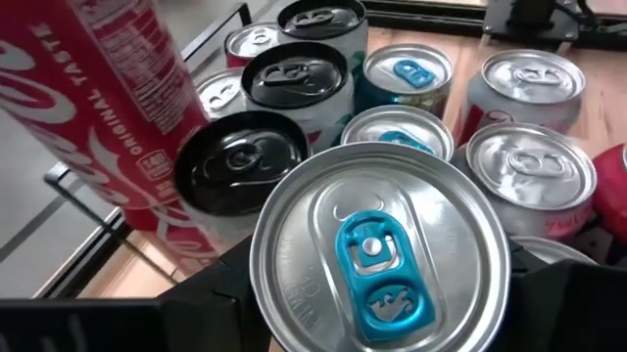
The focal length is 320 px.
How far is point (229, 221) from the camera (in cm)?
11.4
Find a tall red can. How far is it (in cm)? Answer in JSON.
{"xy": [610, 160], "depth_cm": 15.3}
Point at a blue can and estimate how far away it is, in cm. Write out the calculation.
Position in the image: (406, 78)
Opposite edges: (360, 77), (450, 82)
Span in the image = √((450 − 360)² + (82 − 77)²) = 90 px
Actual span ≈ 5.1 cm
Depth = focal length × actual span / span in the image = 320 × 5.1 / 90 = 18.1 cm
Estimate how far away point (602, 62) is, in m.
0.45
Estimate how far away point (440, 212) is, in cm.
7.5
